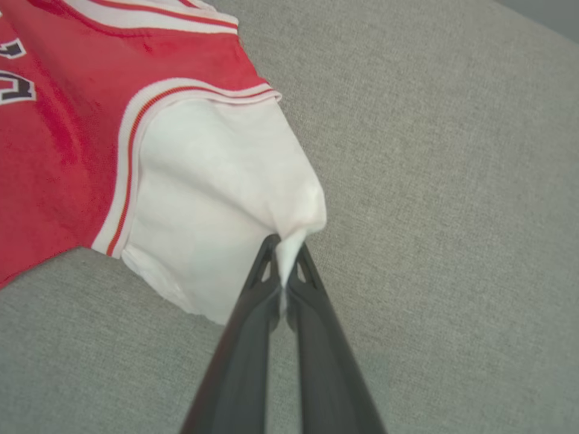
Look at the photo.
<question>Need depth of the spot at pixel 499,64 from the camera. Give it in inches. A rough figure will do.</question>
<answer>9</answer>
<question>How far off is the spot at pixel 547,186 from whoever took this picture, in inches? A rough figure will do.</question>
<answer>9</answer>
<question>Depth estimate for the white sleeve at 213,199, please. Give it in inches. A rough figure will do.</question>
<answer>6</answer>
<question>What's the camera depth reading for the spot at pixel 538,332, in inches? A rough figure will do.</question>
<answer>8</answer>
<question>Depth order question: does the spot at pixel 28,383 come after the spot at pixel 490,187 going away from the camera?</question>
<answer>no</answer>
